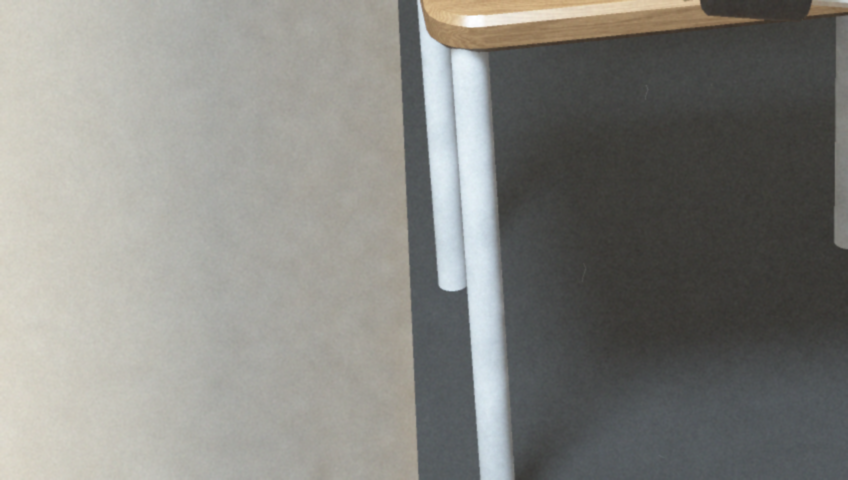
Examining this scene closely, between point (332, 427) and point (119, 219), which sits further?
point (332, 427)

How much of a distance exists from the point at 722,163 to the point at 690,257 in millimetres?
189

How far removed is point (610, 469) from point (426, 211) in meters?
0.490

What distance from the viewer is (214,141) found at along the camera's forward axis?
386 mm

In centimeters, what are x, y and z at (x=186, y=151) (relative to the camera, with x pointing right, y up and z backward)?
(-3.3, 1.2, -38.6)

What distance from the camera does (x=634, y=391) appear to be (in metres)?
2.420

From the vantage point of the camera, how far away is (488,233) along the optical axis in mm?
2126

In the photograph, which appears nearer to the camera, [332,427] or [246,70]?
[246,70]

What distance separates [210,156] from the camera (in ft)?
1.270

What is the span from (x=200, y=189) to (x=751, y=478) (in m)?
1.939

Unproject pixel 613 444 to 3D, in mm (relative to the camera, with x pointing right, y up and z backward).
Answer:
(162, -175, -2350)

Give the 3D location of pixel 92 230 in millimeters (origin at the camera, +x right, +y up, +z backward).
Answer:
(-47, 1, -390)

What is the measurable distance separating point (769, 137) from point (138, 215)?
2459mm

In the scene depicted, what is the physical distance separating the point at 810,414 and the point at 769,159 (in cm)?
46.5

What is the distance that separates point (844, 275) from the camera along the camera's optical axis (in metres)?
2.567

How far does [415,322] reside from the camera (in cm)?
254.6

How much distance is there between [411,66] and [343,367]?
2.607 m

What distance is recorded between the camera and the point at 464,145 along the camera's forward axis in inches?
82.26

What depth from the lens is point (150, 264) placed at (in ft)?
1.285

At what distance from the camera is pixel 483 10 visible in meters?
2.041
